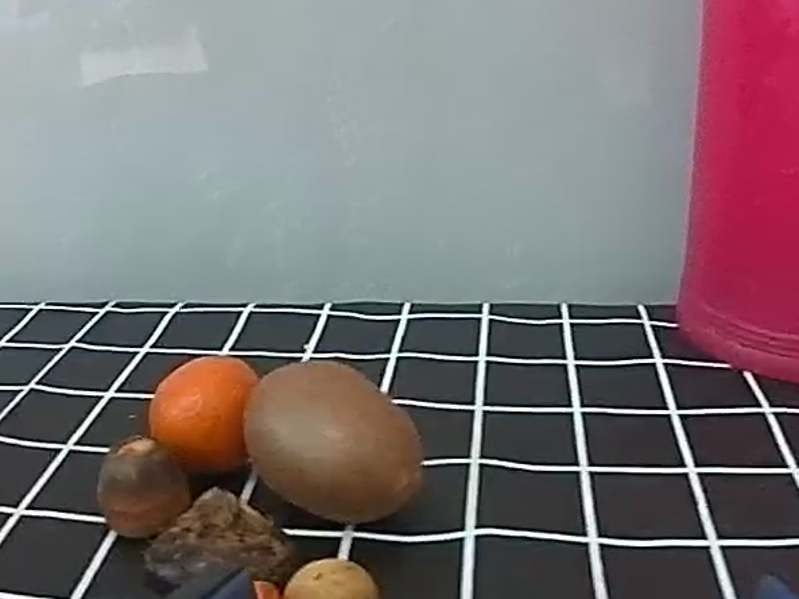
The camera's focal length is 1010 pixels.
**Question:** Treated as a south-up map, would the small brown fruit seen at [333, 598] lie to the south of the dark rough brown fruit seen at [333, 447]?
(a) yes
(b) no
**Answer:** (b)

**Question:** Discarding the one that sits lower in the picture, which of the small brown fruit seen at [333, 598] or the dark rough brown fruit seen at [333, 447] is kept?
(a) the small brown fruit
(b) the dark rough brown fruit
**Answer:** (b)

